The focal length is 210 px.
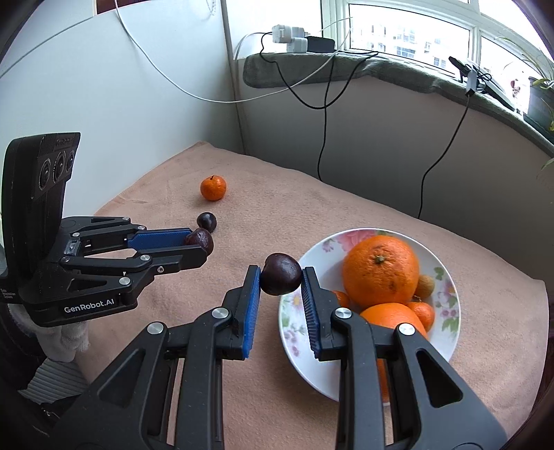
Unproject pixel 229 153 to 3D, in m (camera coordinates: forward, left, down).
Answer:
(0.425, 0.104, -0.136)

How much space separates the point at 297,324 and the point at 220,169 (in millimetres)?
310

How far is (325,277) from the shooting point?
0.660ft

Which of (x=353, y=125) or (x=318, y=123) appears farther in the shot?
(x=318, y=123)

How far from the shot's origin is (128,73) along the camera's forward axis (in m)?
0.253

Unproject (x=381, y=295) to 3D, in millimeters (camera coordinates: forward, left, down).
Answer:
(147, -82, 61)

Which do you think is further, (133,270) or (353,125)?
(353,125)

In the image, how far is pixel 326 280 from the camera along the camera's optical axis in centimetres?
20.0

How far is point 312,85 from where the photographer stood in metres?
0.363

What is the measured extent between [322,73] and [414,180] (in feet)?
0.899

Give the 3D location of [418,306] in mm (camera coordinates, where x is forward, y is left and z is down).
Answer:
(144, -122, 76)

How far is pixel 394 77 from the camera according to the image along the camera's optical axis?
0.861ft

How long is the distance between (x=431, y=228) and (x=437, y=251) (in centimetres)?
3.9

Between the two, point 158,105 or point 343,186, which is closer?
point 158,105

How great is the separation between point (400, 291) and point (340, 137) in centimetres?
34.2

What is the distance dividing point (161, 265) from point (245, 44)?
0.564 meters

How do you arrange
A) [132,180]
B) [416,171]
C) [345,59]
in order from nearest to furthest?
[345,59] → [416,171] → [132,180]

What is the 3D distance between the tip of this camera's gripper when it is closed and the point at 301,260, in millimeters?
73

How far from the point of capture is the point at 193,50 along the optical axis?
335 mm

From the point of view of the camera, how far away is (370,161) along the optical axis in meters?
0.391

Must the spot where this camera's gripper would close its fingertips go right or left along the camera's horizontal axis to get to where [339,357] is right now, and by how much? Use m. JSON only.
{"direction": "right", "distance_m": 0.022}

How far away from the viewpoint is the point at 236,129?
1.844 ft

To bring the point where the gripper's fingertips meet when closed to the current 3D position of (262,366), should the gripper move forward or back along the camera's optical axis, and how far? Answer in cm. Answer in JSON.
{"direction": "forward", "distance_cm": 2.6}

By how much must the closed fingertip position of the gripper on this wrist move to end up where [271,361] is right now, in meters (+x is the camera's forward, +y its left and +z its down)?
(0.030, 0.007, 0.090)

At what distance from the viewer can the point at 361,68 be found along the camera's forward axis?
0.924ft

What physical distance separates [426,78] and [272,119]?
36.1 cm

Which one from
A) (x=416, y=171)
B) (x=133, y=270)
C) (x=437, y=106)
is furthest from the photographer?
(x=416, y=171)
